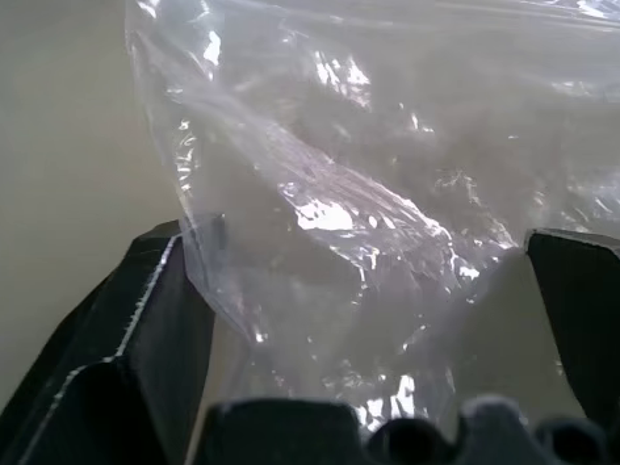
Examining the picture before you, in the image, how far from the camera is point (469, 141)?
10.5cm

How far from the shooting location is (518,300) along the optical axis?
93 mm

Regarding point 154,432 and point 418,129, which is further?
point 418,129

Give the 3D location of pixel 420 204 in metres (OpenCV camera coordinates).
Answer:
(0.022, -0.006, 0.101)

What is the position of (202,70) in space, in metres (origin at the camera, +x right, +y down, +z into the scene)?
(-0.022, -0.033, 0.106)

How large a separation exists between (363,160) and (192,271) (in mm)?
42

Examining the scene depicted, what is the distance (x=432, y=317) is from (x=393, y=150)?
0.114 feet

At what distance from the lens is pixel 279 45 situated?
110 mm

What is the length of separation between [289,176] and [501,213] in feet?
0.139

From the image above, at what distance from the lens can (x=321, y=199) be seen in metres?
0.098

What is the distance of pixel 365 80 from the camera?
0.109 m

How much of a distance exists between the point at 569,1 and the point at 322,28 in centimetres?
5.5

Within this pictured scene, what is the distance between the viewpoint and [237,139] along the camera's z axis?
0.101 m

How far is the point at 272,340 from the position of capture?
0.285 ft

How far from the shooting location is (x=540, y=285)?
8.7 cm

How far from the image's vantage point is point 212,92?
10.4 cm

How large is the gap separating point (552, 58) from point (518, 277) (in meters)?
0.050

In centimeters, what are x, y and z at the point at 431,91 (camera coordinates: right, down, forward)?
(2.6, -3.0, 10.9)

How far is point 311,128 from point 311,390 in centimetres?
5.1

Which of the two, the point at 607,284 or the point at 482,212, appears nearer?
the point at 607,284
